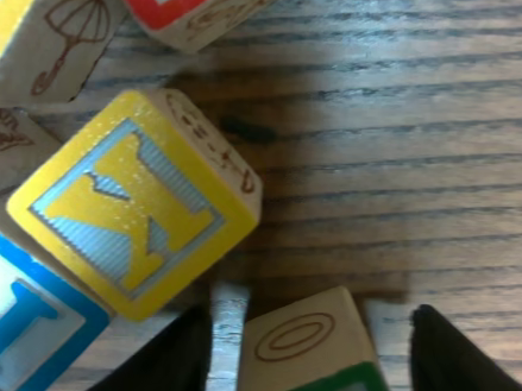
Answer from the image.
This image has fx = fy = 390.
To fit around the yellow block near <129, 206>, the fingers should spread 0.030m.
